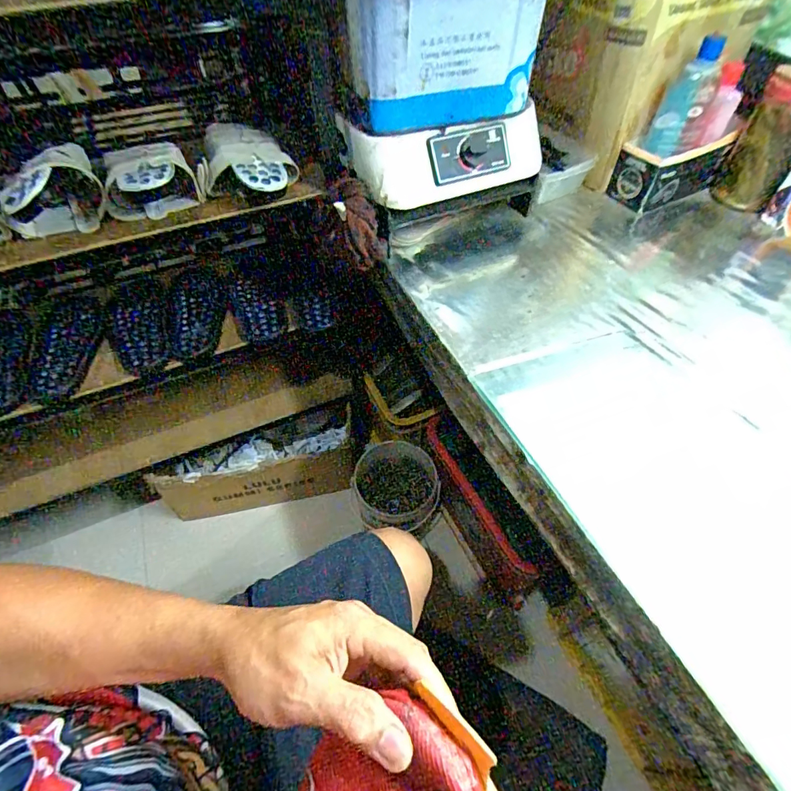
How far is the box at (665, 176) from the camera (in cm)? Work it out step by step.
Opposite edges: (605, 193), (737, 129)
Real size ≈ 23.7 cm
Size in pixels = √((737 - 605)² + (193 - 129)²) = 147 px
Focal length ≈ 440 px
Distance from the camera = focal length × real size / size in pixels = 440 × 23.7 / 147 = 70.9 cm
